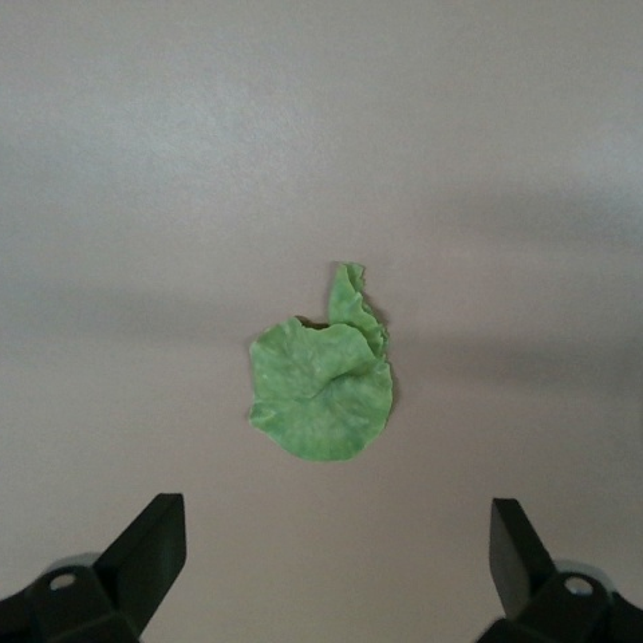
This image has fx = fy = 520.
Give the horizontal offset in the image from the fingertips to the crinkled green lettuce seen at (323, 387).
Left by 2.3 cm
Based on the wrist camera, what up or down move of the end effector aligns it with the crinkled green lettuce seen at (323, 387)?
Up by 0.3 cm
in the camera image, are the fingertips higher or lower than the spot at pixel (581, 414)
Lower
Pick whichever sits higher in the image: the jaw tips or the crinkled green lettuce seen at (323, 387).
The crinkled green lettuce seen at (323, 387)
